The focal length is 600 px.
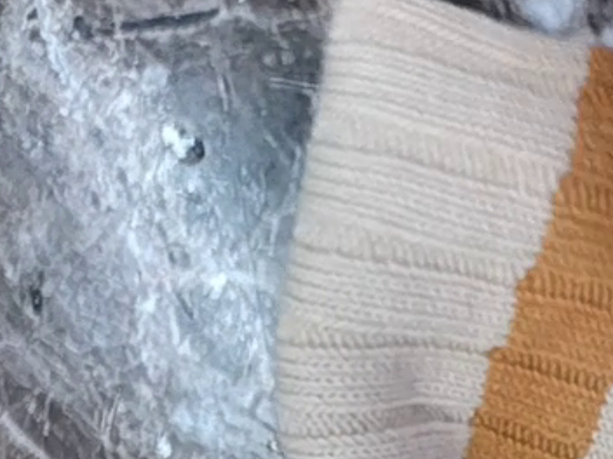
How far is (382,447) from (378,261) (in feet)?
0.081

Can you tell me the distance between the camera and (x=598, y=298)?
2.89 inches

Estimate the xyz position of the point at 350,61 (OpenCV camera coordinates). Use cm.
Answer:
(0.6, -2.2, 7.7)

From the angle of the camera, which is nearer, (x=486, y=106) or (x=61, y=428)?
(x=486, y=106)

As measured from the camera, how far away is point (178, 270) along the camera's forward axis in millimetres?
93

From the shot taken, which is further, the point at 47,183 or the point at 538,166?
the point at 47,183

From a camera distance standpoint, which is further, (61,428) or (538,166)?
(61,428)

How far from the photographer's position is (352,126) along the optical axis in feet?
0.255

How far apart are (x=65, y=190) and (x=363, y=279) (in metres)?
0.054

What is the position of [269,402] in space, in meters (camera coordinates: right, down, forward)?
(-0.006, 0.027, 0.092)

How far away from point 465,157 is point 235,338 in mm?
45

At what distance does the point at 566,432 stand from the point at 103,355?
0.249 ft

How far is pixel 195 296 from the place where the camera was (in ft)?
0.304

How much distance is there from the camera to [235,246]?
91 millimetres

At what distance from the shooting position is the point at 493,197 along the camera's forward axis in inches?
2.96

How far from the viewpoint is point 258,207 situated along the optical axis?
0.089 meters

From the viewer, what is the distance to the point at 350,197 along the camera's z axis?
0.256 ft

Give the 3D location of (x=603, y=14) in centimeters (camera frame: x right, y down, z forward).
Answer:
(4.2, -3.2, 7.5)

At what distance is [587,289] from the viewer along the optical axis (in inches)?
2.90

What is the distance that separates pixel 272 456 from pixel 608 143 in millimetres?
70

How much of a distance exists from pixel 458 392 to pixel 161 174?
5.6cm
